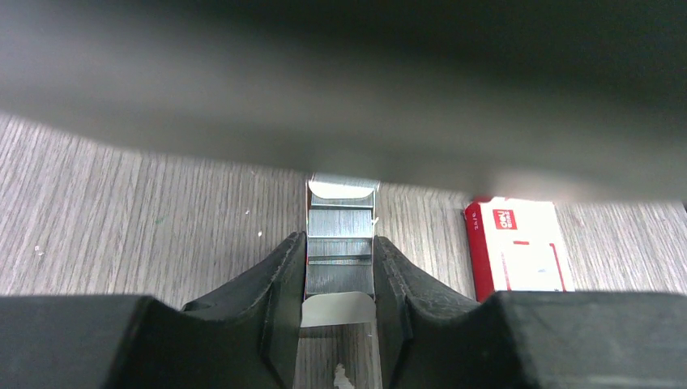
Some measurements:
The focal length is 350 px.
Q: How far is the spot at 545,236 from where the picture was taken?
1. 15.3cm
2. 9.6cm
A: 1. 15.3cm
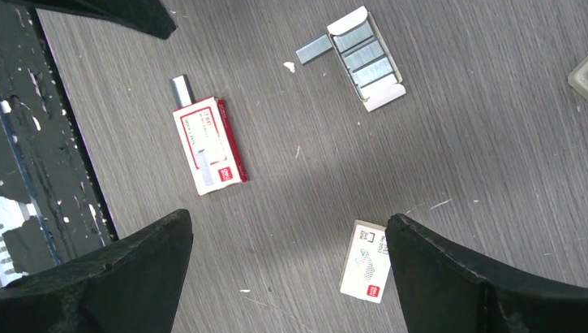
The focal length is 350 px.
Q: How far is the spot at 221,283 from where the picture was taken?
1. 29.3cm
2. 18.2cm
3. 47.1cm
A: 1. 29.3cm
